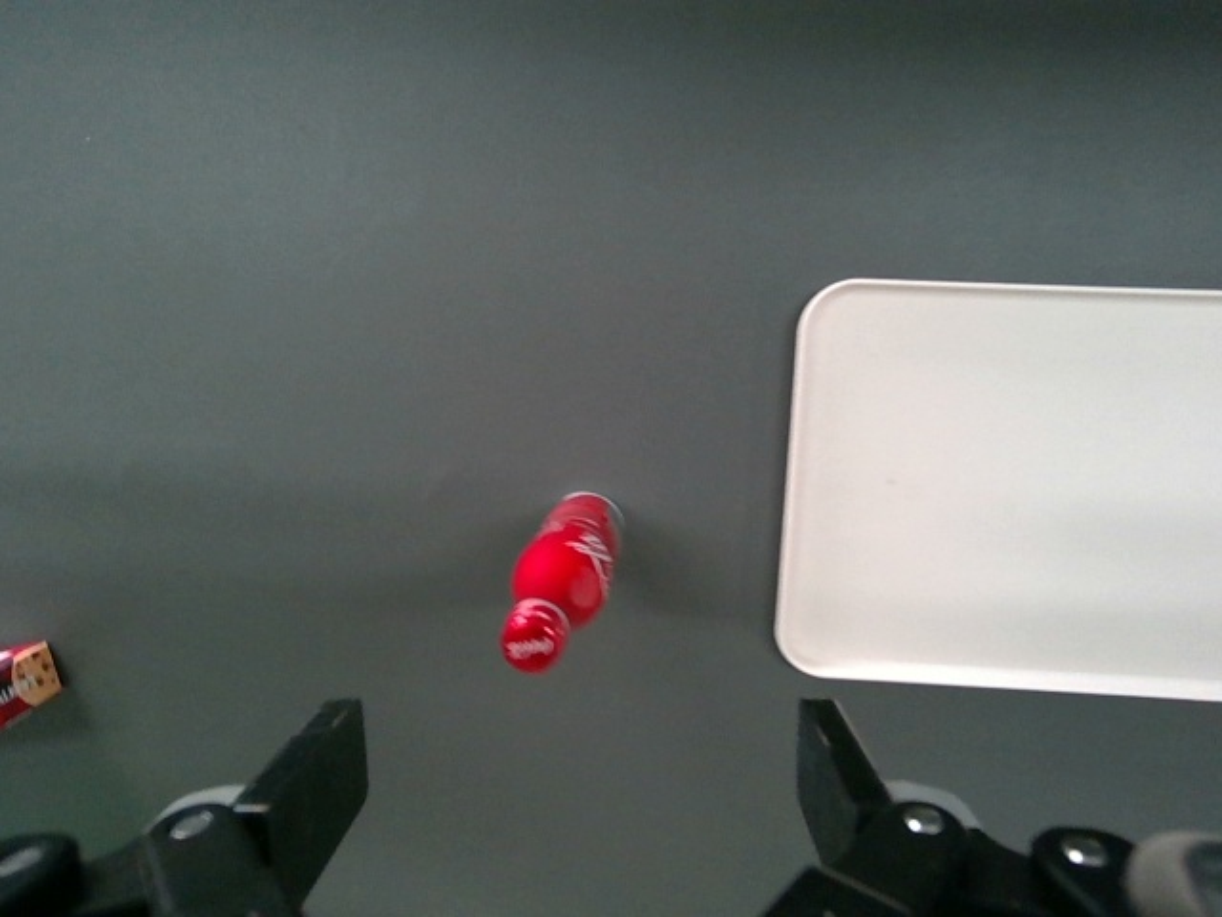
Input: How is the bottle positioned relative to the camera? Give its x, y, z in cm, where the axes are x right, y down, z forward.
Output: (-2.6, 5.0, 35.3)
